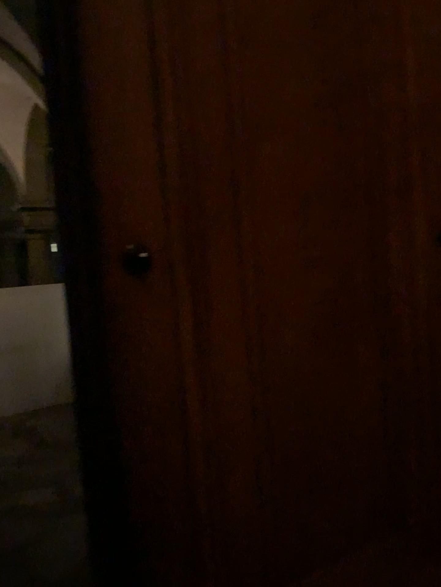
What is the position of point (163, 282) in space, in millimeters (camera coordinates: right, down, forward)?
(-115, -10, 993)

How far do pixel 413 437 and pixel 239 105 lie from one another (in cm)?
107

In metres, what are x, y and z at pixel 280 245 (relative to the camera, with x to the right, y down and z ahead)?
(0.15, -0.10, 1.19)

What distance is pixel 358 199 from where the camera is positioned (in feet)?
4.47

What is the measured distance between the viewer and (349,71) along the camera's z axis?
52.8 inches

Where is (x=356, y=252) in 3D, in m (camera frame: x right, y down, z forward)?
(0.38, -0.10, 1.35)

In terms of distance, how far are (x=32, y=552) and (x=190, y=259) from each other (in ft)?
12.6

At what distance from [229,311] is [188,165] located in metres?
0.33

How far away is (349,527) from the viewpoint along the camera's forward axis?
1.34 m

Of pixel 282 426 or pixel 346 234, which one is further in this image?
pixel 346 234

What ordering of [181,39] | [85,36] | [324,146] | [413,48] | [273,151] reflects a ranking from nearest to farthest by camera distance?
[85,36] < [181,39] < [273,151] < [324,146] < [413,48]

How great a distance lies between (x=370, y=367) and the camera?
1384mm

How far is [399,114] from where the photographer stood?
4.70 ft

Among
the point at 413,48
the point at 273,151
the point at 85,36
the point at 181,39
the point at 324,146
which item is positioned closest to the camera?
the point at 85,36

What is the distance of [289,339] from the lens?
4.00 feet

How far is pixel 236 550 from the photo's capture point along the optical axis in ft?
3.72

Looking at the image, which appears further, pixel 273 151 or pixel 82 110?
pixel 273 151

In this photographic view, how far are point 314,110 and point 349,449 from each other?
915 millimetres

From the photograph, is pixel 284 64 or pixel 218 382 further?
pixel 284 64

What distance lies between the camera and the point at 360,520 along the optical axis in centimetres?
136

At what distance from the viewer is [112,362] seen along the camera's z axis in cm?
94

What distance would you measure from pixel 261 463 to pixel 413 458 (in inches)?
22.8

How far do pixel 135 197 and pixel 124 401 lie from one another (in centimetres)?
40
